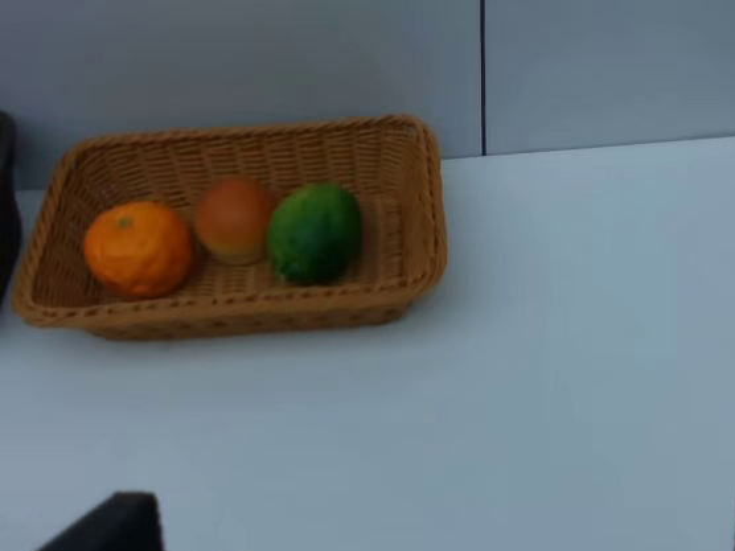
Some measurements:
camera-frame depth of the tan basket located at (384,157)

64.9 centimetres

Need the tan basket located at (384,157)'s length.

29.7 centimetres

